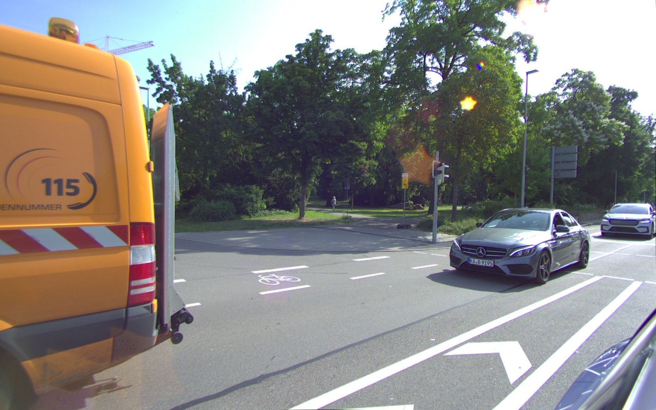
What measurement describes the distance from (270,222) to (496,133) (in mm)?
13225

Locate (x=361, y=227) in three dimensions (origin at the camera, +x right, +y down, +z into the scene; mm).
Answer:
(2000, 1338, 17786)

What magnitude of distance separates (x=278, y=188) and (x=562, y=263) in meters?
23.2

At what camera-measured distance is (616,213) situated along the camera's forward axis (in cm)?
1617

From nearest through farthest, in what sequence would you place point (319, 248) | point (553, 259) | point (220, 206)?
point (553, 259)
point (319, 248)
point (220, 206)

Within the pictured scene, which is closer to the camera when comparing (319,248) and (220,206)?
(319,248)

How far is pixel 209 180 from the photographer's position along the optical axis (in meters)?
25.8

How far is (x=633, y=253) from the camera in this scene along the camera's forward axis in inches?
411

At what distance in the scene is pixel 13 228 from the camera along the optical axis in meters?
2.02

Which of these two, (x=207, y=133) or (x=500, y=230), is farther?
(x=207, y=133)

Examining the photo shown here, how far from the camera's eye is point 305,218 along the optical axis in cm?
2252

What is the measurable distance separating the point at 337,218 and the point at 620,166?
106 feet

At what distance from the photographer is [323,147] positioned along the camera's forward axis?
68.0 feet

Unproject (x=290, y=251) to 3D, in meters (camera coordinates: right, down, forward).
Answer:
(-1.02, 1.49, 10.40)

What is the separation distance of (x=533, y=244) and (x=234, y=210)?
1746 centimetres

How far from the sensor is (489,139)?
734 inches

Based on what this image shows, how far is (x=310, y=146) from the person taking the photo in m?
18.1

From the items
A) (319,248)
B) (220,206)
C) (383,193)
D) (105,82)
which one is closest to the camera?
(105,82)

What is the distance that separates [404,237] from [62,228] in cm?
1298

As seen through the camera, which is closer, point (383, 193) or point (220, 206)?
point (220, 206)

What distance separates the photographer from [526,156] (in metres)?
23.1

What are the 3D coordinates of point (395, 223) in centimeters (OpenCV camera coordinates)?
(431, 132, 2044)

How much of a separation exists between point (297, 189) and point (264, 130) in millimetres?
8862
